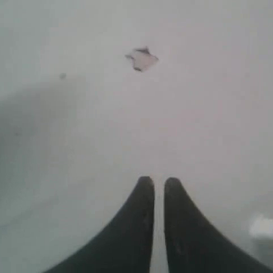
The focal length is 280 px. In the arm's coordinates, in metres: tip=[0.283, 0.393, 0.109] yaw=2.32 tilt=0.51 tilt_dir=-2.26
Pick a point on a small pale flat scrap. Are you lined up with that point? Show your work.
Small pale flat scrap: pixel (142, 58)
Spot straight below the gripper: (164, 183)
Offset right in the picture ≈ -0.020 m
Offset up in the picture ≈ 0.103 m
Picture right, in the arm's axes = (cos(yaw), sin(yaw)) = (cos(2.32), sin(2.32)) = (-0.681, 0.732)
Picture up, in the arm's axes = (-sin(yaw), cos(yaw)) = (-0.732, -0.681)
Move = offset right · picture right + offset up · picture up = -0.020 · (-0.681, 0.732) + 0.103 · (-0.732, -0.681) = (-0.062, -0.085) m
New position = tip + move = (0.283, 0.393) + (-0.062, -0.085) = (0.221, 0.308) m
Distance to move = √((-0.062)² + (-0.085)²) = 0.105 m
Lined up (within 0.02 m)? 0.105 ≥ 0.02, so no
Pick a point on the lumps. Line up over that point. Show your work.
Lumps: pixel (265, 229)
Spot straight below the gripper: (164, 183)
Offset right in the picture ≈ 0.073 m
Offset up in the picture ≈ -0.031 m
Picture right, in the arm's axes = (cos(yaw), sin(yaw)) = (cos(2.32), sin(2.32)) = (-0.681, 0.732)
Picture up, in the arm's axes = (-sin(yaw), cos(yaw)) = (-0.732, -0.681)
Move = offset right · picture right + offset up · picture up = 0.073 · (-0.681, 0.732) + (-0.031) · (-0.732, -0.681) = (-0.027, 0.075) m
New position = tip + move = (0.283, 0.393) + (-0.027, 0.075) = (0.256, 0.468) m
Distance to move = √((-0.027)² + 0.075²) = 0.080 m
Already lined up (within 0.02 m)? 0.080 ≥ 0.02, so no
